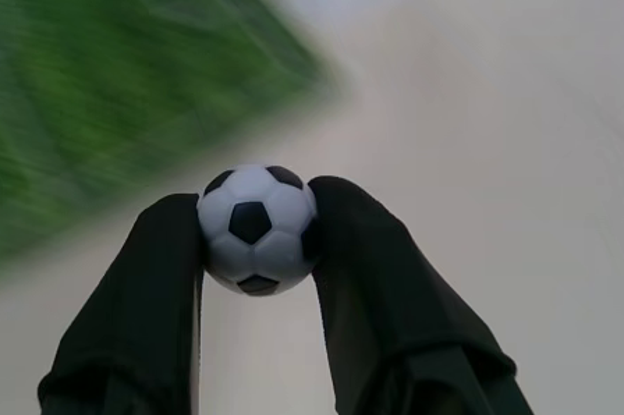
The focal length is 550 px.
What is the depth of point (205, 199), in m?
0.09
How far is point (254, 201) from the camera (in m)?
0.09
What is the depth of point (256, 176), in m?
0.09
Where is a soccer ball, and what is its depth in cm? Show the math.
Position in the image: (256, 224)
Opposite edges: (251, 166), (267, 294)
Span in the image = √((267 - 251)² + (294 - 166)²) = 129 px
Physical span ≈ 2.1 cm
Depth = focal length × physical span / span in the image = 550 × 2.1 / 129 = 9.0 cm
